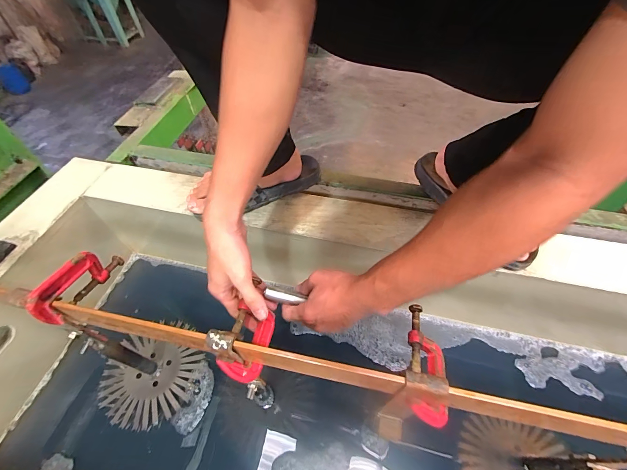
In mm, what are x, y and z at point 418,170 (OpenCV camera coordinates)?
(209, -128, 576)

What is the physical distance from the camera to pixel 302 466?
1.669 ft

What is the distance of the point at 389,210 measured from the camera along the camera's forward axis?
1.843ft

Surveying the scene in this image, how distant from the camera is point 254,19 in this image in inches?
10.33

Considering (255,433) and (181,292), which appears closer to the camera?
(255,433)

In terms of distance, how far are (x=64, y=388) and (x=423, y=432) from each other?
788 millimetres

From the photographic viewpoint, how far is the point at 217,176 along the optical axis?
1.055ft

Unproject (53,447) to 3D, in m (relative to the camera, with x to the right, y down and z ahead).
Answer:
(-0.573, 0.468, 0.640)

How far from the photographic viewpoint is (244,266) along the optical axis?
1.115 feet

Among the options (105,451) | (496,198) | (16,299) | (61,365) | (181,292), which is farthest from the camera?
(181,292)

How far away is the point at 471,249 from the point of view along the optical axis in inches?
9.56

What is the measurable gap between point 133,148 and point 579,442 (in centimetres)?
99.7

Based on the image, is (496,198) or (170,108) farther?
(170,108)

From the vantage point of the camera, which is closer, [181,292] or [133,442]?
[133,442]

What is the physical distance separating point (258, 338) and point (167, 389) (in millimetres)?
359

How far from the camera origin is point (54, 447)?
642 mm

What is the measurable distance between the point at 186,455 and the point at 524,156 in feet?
2.230

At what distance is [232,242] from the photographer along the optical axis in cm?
33.7

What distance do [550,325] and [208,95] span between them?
2.791 feet

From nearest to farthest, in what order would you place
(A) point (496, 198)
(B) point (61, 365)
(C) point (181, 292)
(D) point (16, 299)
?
(A) point (496, 198) → (D) point (16, 299) → (B) point (61, 365) → (C) point (181, 292)

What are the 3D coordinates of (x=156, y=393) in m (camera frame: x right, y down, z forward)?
(-0.317, 0.322, 0.589)

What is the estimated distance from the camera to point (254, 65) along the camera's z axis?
27.9cm

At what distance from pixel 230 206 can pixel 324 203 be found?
27.7 centimetres
